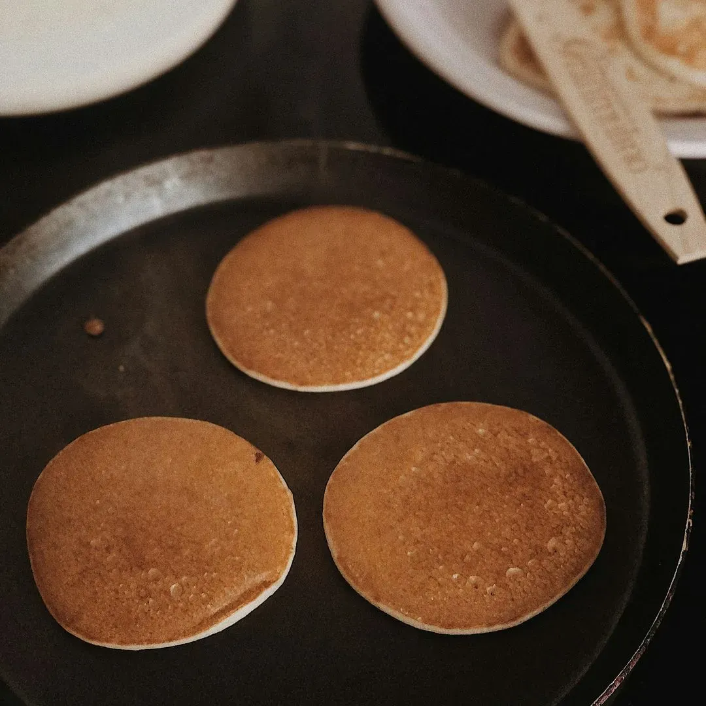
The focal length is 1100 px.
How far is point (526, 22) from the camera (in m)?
0.502
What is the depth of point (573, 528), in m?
0.401
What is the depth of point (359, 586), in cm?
39.0
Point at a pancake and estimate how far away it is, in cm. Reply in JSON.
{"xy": [463, 516], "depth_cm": 40.1}
